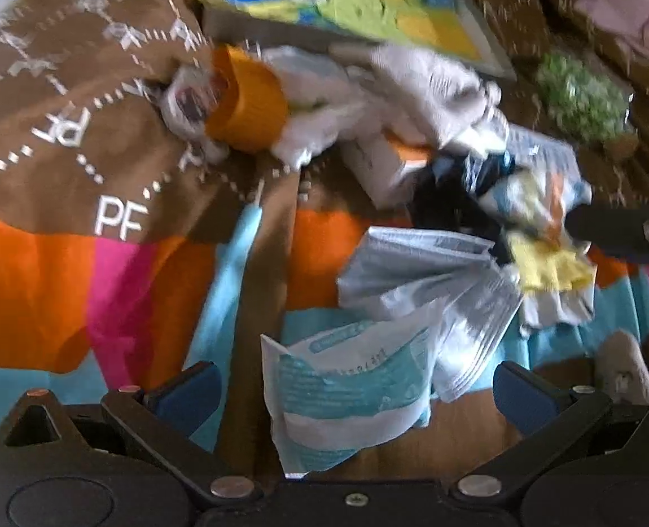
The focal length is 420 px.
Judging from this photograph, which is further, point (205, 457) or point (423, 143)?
point (423, 143)

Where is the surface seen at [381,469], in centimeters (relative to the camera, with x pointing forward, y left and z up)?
(19.4, -2.7, -10.4)

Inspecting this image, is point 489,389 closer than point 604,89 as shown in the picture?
Yes

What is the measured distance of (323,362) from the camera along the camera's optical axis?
0.187 meters

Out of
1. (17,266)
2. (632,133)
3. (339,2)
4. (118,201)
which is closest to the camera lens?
(17,266)

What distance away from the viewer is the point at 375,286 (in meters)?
0.224

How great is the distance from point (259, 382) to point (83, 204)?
0.445ft

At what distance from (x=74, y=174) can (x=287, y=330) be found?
0.151m

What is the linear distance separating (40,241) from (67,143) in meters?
0.062

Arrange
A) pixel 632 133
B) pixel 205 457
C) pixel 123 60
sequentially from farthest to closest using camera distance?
1. pixel 632 133
2. pixel 123 60
3. pixel 205 457

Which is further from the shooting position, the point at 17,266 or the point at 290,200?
the point at 290,200

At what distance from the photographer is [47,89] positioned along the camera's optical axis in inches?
7.63

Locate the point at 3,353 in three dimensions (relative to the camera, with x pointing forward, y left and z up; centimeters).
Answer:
(15.0, 14.9, -4.1)

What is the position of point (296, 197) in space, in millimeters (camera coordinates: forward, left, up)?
(264, 18, 41)

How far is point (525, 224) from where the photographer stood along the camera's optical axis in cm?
29.0

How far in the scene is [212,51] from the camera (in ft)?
1.170

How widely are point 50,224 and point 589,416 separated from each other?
241mm

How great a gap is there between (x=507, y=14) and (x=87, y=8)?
0.591 meters

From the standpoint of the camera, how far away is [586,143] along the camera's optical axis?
1.419 ft

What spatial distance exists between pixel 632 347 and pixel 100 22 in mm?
468

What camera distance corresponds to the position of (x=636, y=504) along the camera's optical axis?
0.143ft

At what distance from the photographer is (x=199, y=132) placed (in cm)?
26.6

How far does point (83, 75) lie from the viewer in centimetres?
21.5
